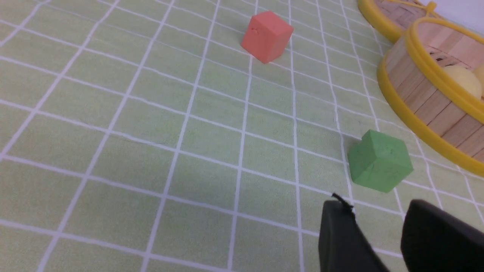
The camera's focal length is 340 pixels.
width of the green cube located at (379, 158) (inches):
2.1
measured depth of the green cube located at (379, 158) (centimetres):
27.0
